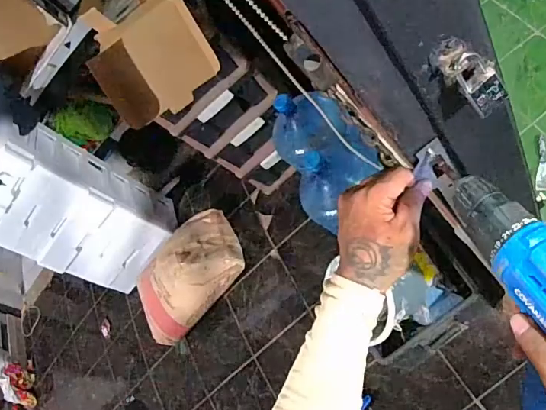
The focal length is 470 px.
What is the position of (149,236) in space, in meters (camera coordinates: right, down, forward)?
(-0.580, 0.134, 2.119)

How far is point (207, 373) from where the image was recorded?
187.2cm

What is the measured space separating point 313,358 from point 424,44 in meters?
0.268

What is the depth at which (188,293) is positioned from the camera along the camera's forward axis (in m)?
1.842

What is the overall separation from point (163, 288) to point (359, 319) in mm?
1597

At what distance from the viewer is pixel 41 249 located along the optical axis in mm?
1905

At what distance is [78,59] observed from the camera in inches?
67.14

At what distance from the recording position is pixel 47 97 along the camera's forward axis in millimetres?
1724

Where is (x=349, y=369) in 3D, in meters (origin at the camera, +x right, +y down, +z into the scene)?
(0.061, 0.142, 0.389)

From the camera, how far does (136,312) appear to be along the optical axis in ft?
7.421

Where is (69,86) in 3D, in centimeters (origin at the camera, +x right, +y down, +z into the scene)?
(-87.9, -45.9, 177.1)

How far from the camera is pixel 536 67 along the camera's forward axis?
144.8cm

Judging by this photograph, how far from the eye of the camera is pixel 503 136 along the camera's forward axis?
413 mm

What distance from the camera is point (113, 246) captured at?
2.061 m
